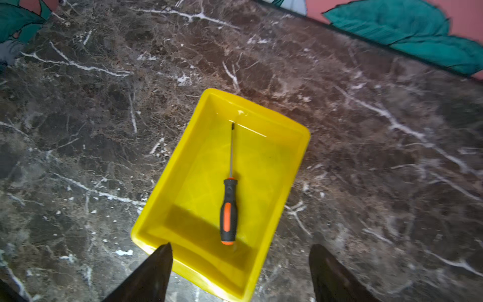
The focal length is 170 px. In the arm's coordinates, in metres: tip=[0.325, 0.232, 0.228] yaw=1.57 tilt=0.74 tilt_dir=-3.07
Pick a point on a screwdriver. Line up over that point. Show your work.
Screwdriver: at (229, 215)
Where the gripper would land: (245, 220)
Offset right in the picture ≈ -0.024 m
Offset up in the picture ≈ 0.010 m
Picture right, in the arm's axes = (cos(yaw), sin(yaw)) = (cos(1.57), sin(1.57)) = (0.001, 1.000)
Picture up, in the arm's axes = (-sin(yaw), cos(yaw)) = (-1.000, 0.001)
Move = offset right · picture right + offset up · picture up = -0.024 · (0.001, 1.000) + 0.010 · (-1.000, 0.001) = (-0.010, -0.024) m
New position = tip + move = (0.325, 0.232) + (-0.010, -0.024) = (0.315, 0.208) m
Length of the move = √((-0.010)² + (-0.024)²) = 0.026 m
Already lined up (within 0.02 m)? 0.026 ≥ 0.02, so no
